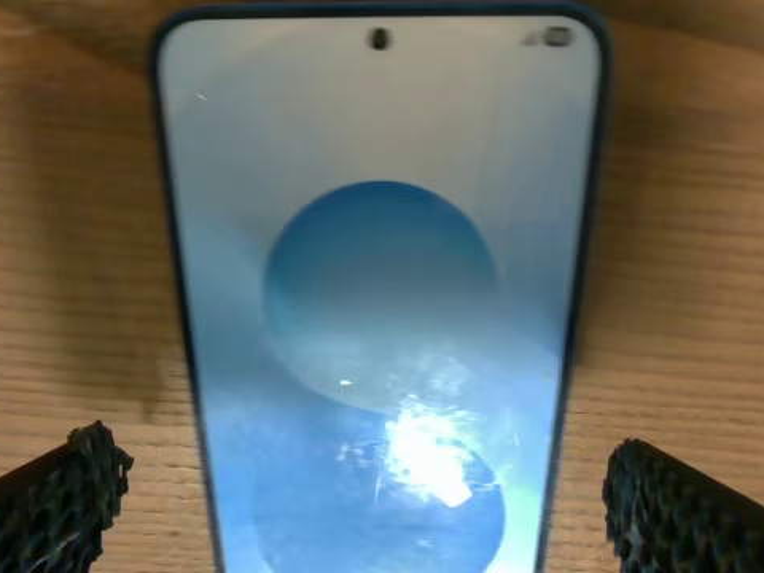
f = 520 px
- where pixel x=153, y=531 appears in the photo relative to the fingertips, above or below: below
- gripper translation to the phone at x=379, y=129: 0.4 cm right, 5.8 cm up and 1.8 cm forward
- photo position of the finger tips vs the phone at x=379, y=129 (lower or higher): lower
